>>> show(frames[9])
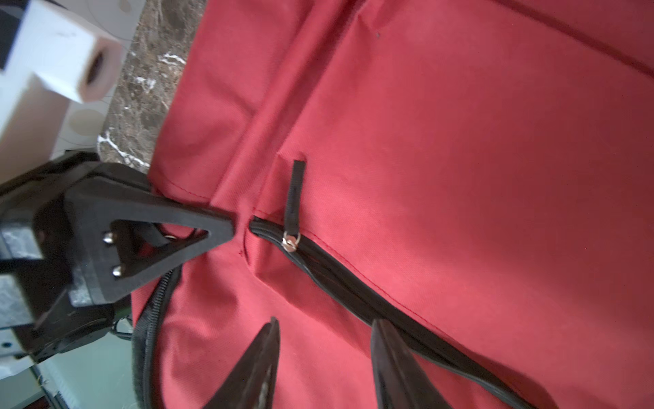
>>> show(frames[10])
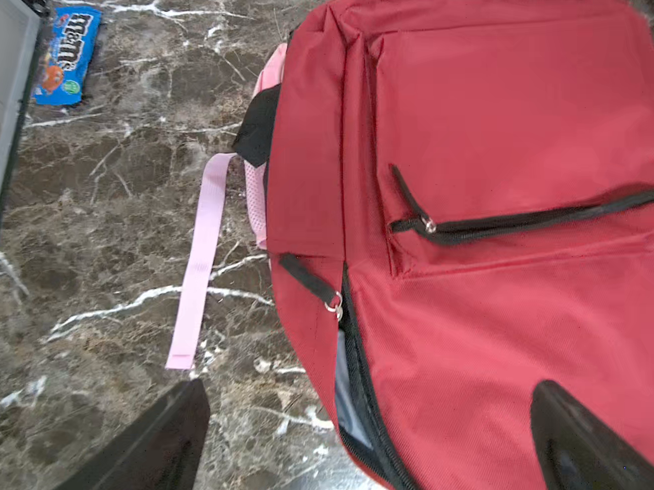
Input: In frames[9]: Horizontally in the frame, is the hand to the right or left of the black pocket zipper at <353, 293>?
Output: left
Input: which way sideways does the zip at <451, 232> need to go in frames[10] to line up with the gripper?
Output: left
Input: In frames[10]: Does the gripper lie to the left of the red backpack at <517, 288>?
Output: yes
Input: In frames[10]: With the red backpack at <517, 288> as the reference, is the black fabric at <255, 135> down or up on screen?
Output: up
